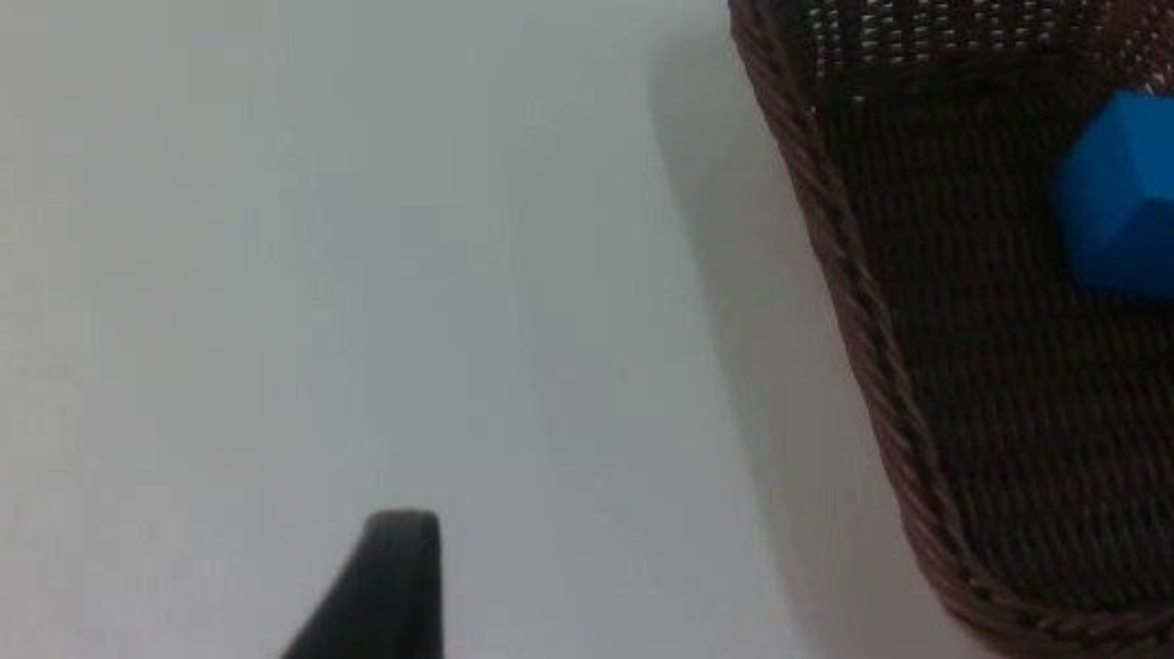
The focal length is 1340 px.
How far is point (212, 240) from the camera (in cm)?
50.9
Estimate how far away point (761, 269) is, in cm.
50.4
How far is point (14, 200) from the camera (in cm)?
51.9
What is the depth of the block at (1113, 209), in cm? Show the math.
Real size: about 6.8 cm
Edge pixels: (1113, 97), (1113, 293)
Size in pixels = 293 - 97 = 196 px
Depth = focal length * real size / size in pixels = 1340 * 6.8 / 196 = 46.5 cm
